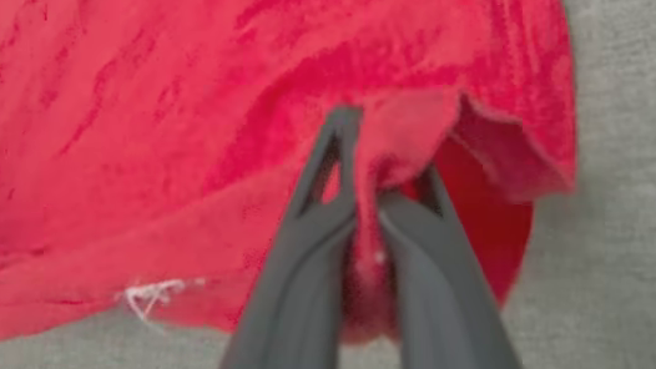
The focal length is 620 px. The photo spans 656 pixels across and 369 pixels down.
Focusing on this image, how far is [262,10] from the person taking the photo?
206mm

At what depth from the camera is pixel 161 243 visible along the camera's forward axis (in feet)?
0.686

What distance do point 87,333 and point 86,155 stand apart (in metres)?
0.066

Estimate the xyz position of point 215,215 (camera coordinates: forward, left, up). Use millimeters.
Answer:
(198, 35, -9)

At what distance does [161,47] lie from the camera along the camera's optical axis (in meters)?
0.234

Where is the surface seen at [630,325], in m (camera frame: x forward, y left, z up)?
(0.148, -0.072, -0.034)

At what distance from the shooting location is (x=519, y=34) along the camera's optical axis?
16.5cm

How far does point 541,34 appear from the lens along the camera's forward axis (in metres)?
0.162

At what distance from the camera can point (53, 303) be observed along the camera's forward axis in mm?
237

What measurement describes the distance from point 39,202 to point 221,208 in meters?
0.104

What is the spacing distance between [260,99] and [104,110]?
0.081 metres

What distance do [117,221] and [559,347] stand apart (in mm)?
156

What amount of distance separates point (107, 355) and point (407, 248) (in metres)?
0.188

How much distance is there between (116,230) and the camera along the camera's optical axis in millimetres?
231

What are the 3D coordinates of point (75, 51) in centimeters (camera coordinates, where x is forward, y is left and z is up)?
(26.5, 11.0, 5.8)

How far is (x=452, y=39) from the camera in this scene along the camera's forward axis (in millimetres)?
172

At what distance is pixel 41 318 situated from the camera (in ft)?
0.798

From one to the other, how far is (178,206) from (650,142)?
148mm
